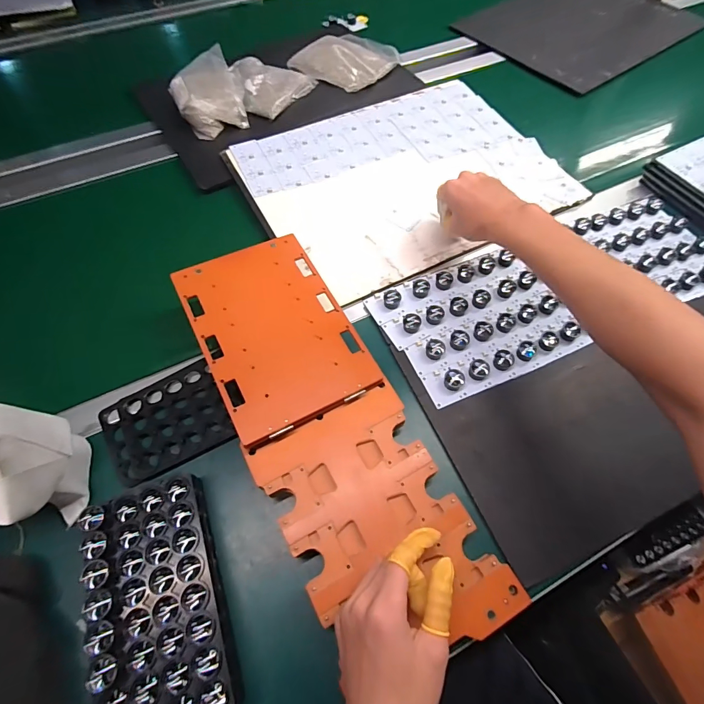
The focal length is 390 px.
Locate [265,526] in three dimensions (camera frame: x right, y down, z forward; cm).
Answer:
(-8.7, 17.6, 39.0)

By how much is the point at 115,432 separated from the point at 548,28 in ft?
3.913

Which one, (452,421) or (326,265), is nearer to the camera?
(452,421)

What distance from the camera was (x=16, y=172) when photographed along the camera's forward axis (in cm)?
63.6

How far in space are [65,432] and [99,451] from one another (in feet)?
0.148

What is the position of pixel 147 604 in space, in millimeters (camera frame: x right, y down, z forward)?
(-172, 212, 324)

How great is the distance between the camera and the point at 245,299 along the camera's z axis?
0.447 metres

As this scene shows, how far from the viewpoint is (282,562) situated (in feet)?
1.243

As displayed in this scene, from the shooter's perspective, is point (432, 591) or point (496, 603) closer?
point (432, 591)

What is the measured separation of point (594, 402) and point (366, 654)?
1.205ft

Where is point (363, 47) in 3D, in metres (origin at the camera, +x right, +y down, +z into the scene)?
(0.023, -0.599, 0.760)

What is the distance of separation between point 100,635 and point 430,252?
53.7cm

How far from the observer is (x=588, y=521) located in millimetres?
396

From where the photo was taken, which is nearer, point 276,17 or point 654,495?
point 654,495

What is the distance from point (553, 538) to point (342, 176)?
564 millimetres

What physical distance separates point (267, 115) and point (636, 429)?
0.742 meters

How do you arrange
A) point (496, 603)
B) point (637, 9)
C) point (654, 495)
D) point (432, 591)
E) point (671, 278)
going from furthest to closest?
1. point (637, 9)
2. point (671, 278)
3. point (654, 495)
4. point (496, 603)
5. point (432, 591)

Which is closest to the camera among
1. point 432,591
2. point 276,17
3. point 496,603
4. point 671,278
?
point 432,591

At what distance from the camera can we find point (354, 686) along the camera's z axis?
0.899 feet

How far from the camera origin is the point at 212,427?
430 mm

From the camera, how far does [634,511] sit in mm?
397

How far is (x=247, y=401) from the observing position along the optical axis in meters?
0.391

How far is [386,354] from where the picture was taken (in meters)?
0.477
